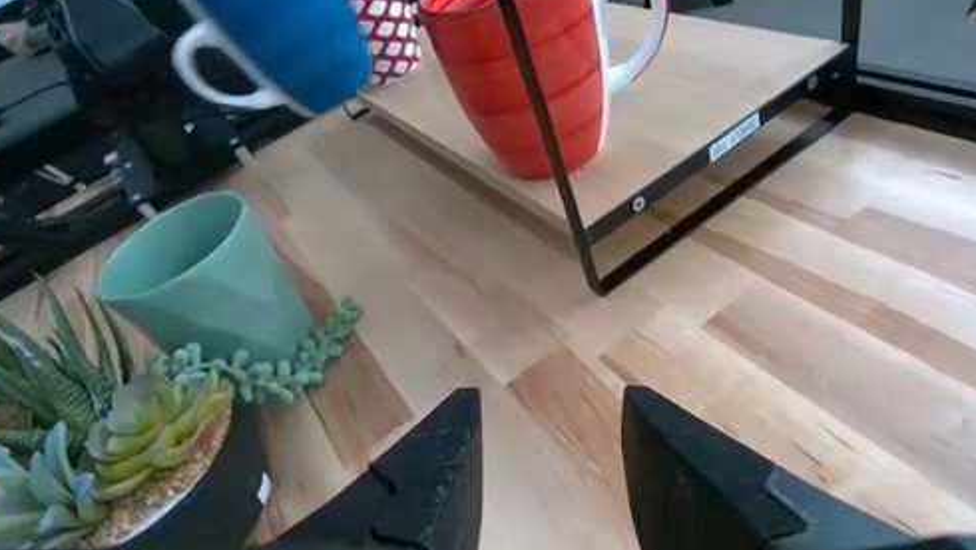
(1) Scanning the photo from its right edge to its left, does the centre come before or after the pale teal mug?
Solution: Before
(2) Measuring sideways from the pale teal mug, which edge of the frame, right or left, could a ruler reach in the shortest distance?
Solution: Left
